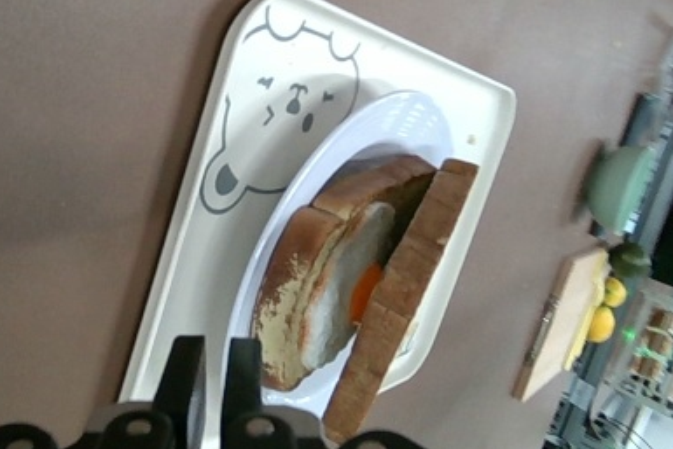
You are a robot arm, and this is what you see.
To line the hand up with the plate at (404, 121), how far left or right, and how far up or down, in centimetres? Answer in a sentence.
I'd say 8.9 cm right and 5.7 cm up.
Looking at the gripper, is the toast slice at (392, 304) off to its left or its right? Tell me briefly.
right
How far left or right of the fingertips is the cream bear-printed tray at (299, 67), in centimetres? Reply in plain English.
3.0 cm right to line up with the cream bear-printed tray at (299, 67).
My hand camera: how far up or down to the cream bear-printed tray at (299, 67) from my aim, in centimetres? Tell me briefly.
Looks like 8.6 cm up.
